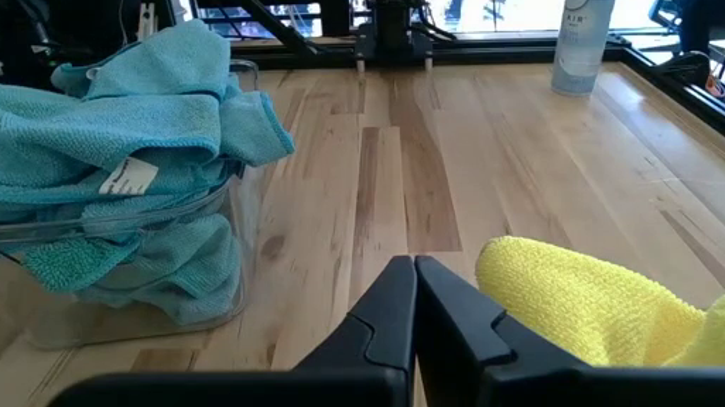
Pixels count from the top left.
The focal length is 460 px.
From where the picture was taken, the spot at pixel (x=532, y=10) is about 302.6 cm away.
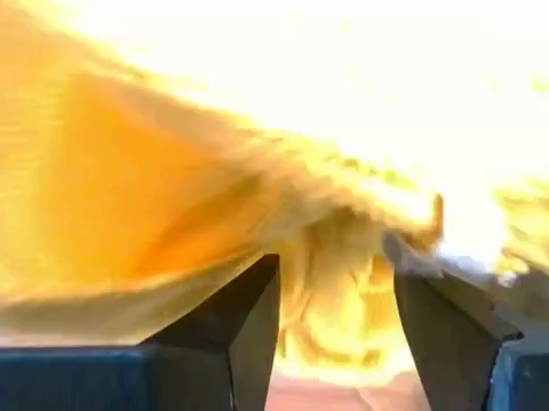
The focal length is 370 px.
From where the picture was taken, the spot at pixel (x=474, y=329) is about 6.2 cm away.
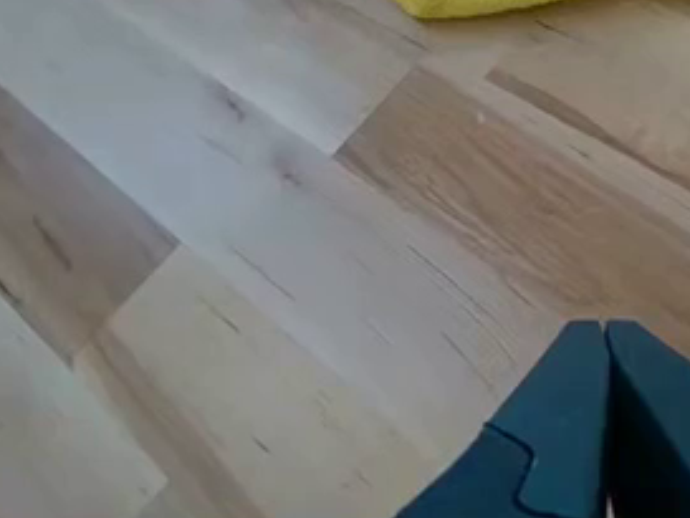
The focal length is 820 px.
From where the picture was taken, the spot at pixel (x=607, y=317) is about 18.6 cm away.
